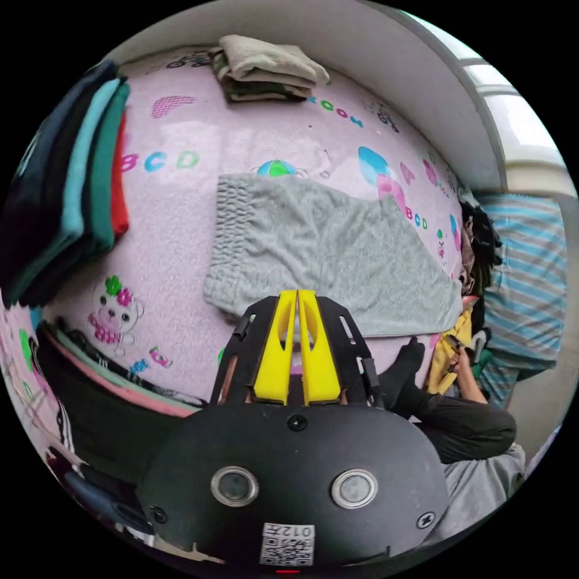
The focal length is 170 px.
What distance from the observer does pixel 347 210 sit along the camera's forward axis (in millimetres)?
332

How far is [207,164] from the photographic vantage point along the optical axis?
0.780 feet

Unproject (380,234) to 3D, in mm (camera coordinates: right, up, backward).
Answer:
(235, 156, -401)

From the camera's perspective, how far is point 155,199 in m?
0.211

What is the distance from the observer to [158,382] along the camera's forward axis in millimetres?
233

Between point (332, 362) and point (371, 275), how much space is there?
378mm

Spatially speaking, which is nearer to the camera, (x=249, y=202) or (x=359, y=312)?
(x=249, y=202)

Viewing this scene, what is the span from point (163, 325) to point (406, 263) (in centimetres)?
64.6

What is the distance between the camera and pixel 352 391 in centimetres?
6.2

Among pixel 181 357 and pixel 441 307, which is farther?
pixel 441 307

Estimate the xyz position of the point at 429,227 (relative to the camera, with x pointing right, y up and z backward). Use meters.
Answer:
(0.575, 0.280, -0.544)

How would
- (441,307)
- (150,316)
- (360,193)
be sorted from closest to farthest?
(150,316), (360,193), (441,307)

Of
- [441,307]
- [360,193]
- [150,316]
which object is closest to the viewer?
[150,316]

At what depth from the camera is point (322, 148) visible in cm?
32.2

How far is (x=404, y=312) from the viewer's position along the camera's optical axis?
0.483 meters

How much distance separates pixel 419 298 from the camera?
1.708 feet

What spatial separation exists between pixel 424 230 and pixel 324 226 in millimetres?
525

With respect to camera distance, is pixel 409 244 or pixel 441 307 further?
pixel 441 307

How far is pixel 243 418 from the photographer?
0.154 ft

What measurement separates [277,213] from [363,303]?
279mm

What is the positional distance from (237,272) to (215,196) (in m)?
0.147

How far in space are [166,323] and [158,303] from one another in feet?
0.118

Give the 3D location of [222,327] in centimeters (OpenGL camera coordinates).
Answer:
(-12.1, -5.9, -27.9)
